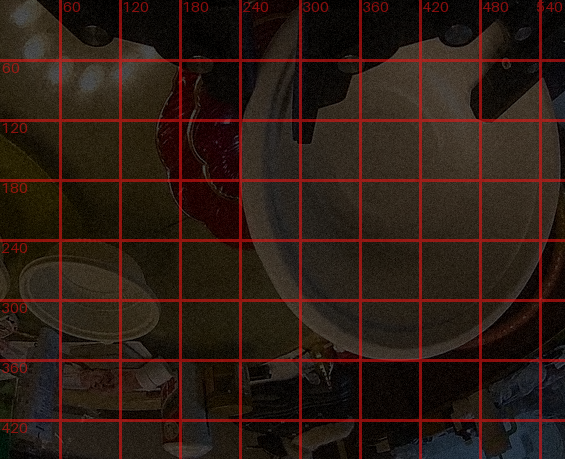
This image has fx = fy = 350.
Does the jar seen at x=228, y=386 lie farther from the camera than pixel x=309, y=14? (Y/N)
Y
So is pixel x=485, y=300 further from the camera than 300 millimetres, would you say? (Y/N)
N
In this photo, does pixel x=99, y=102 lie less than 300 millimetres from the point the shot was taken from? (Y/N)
Y
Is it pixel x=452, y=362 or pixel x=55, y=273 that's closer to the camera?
Checking pixel x=452, y=362 against pixel x=55, y=273, the one with less depth is pixel x=55, y=273.
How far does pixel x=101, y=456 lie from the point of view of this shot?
From where the picture was taken, pixel x=101, y=456 is about 1190 millimetres away.
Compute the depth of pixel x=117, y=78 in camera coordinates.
The distance from the camera to pixel x=117, y=78 comes out to 226 millimetres.
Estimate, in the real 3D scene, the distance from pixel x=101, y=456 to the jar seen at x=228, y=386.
The Euclidean distance from pixel x=101, y=456 to the jar seen at x=228, y=386 measures 1301 millimetres.
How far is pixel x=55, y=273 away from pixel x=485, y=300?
Straight-line distance, pixel x=55, y=273 to pixel x=485, y=300: 380 millimetres.
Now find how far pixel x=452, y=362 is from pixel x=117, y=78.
A string stretched from pixel x=117, y=78 to pixel x=452, y=362 would measure 1292 millimetres.
